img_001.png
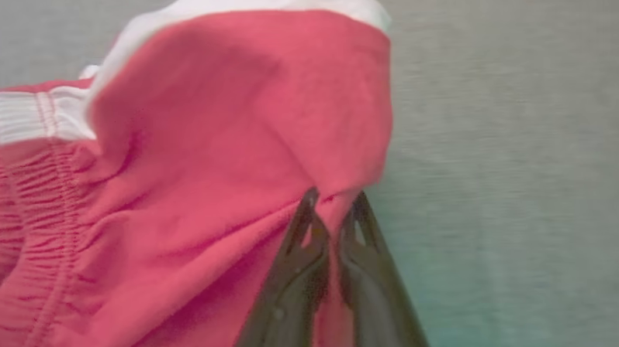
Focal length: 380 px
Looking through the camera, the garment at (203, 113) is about 0.12 m away.
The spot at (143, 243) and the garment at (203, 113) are 0.05 m apart.
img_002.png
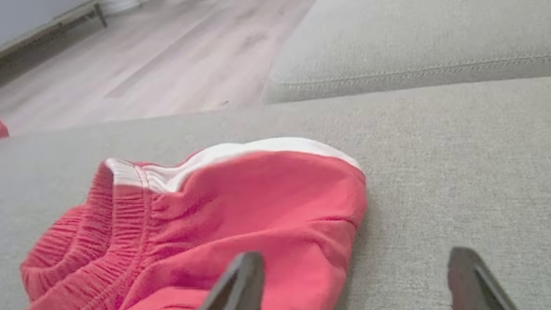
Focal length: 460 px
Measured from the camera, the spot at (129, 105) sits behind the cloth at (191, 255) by 1.56 m.
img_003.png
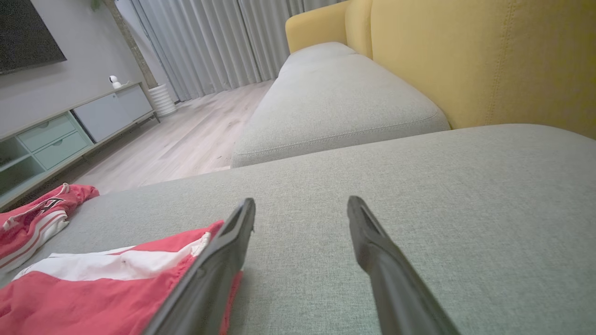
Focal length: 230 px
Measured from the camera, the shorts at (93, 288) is 0.21 m away.
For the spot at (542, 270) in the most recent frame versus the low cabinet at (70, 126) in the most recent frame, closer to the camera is the spot at (542, 270) in the most recent frame.
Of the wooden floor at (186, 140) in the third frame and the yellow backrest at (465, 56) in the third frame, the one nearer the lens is the yellow backrest.
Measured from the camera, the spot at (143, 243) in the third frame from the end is 0.13 m away.
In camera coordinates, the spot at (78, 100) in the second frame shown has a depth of 1.96 m.
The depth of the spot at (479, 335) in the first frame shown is 0.14 m.
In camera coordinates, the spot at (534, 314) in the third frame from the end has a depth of 0.14 m.
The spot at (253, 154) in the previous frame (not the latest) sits 0.24 m from the camera.
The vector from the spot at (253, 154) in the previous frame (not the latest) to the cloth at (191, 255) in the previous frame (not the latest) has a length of 0.06 m.
